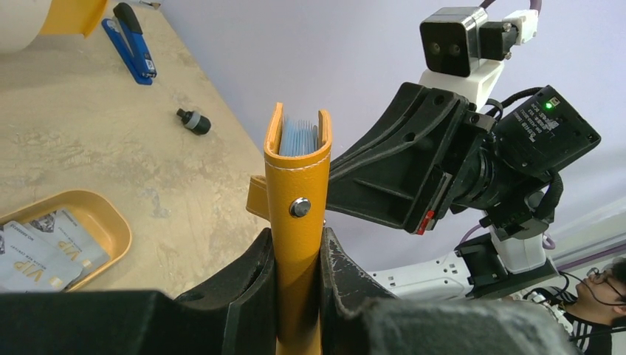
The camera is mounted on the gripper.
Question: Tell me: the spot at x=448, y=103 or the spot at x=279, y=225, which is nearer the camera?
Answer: the spot at x=279, y=225

